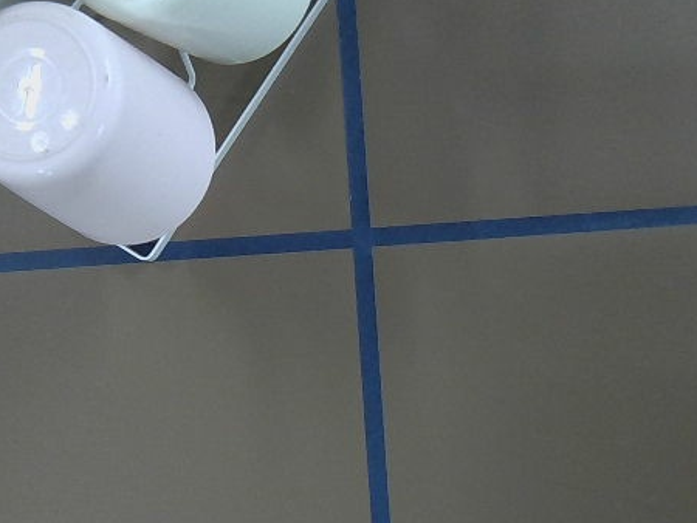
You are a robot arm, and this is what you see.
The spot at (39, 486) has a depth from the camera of 14.5 in.
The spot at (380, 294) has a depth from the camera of 15.1 in.
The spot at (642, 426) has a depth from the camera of 15.3 in.
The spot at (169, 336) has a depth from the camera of 14.8 in.
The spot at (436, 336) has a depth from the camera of 15.1 in.
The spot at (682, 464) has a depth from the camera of 15.3 in.
